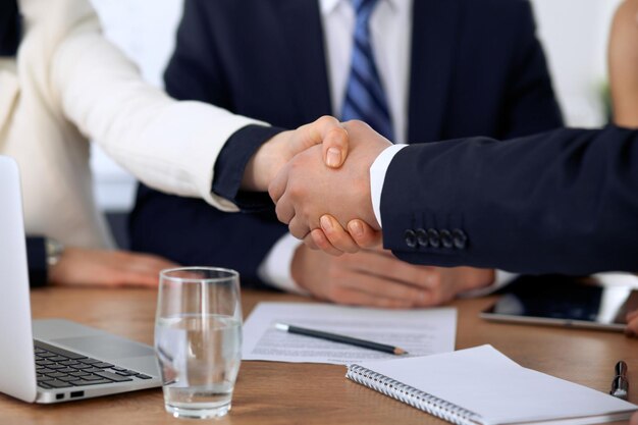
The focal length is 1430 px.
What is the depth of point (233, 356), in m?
1.16
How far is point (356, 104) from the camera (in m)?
2.10
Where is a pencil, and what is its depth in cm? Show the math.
Pixel: (340, 338)
Edge pixels: (275, 325), (407, 353)
Span in pixels = sqrt((407 - 275)^2 + (353 - 325)^2) = 135 px
Real span: about 13.0 cm
Distance = focal length * real span / span in pixels = 1430 * 13.0 / 135 = 137.7 cm
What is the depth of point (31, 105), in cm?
189.6
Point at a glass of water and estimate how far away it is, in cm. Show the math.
Pixel: (199, 339)
Edge pixels: (198, 417), (199, 267)
Span in pixels = sqrt((199 - 198)^2 + (417 - 267)^2) = 150 px
Real span: about 12.1 cm
Distance = focal length * real span / span in pixels = 1430 * 12.1 / 150 = 115.4 cm
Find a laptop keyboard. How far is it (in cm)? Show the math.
Pixel: (75, 369)
Edge pixels: (36, 363), (150, 378)
Span in pixels = sqrt((150 - 36)^2 + (378 - 363)^2) = 115 px
Real span: about 10.1 cm
Distance = focal length * real span / span in pixels = 1430 * 10.1 / 115 = 125.6 cm
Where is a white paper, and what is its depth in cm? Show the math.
Pixel: (346, 323)
Edge pixels: (244, 333), (456, 329)
Span in pixels = sqrt((456 - 244)^2 + (333 - 329)^2) = 212 px
Real span: about 22.1 cm
Distance = focal length * real span / span in pixels = 1430 * 22.1 / 212 = 149.1 cm
